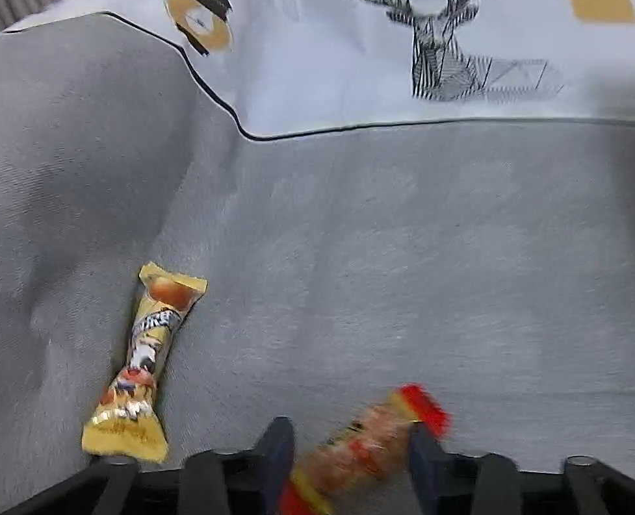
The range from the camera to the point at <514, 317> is 8.0 in.
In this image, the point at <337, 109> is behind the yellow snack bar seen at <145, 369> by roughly 5.9 in.
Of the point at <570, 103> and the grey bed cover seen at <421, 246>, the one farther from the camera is the point at <570, 103>.
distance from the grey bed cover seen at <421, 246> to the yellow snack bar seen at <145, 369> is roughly 5.9 in
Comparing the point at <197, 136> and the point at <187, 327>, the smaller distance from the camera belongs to the point at <187, 327>.
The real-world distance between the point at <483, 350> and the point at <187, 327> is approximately 6.1 in.
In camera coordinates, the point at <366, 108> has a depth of 14.0 in.
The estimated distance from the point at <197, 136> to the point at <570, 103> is 10.3 in.
